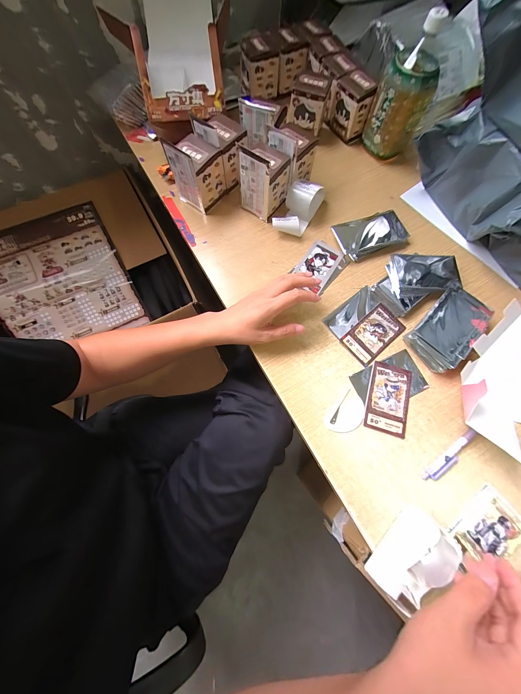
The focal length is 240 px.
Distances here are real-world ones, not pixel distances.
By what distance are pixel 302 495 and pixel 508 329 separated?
951 mm

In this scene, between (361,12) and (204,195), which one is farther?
(361,12)

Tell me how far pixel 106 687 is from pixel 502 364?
0.64 meters

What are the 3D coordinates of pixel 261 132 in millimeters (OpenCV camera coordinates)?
(1, -424, 473)

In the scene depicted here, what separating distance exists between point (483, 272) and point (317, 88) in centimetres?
51.2

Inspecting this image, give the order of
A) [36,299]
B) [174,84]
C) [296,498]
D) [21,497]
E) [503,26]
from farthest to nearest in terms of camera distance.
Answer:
[296,498]
[36,299]
[174,84]
[503,26]
[21,497]

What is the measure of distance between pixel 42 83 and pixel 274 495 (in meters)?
1.62

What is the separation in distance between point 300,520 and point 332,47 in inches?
59.37

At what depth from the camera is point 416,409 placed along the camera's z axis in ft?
1.29

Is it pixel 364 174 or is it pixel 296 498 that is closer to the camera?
pixel 364 174

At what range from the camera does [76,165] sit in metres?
0.85

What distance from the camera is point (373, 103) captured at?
0.51m

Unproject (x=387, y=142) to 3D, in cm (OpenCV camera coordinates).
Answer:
(27.8, -44.9, 52.5)

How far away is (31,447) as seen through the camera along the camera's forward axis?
262mm

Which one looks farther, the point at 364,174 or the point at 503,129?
the point at 364,174

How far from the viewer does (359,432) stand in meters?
0.38

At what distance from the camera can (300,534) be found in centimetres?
98.0

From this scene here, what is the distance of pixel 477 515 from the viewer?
34.7cm

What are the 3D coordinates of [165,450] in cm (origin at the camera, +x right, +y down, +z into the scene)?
(-19.1, 21.0, 48.3)

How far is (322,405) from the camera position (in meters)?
0.39

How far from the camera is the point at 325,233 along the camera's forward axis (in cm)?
49.9

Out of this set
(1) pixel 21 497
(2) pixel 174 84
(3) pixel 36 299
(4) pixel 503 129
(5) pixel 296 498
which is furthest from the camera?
(5) pixel 296 498

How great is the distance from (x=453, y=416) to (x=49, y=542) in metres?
0.54
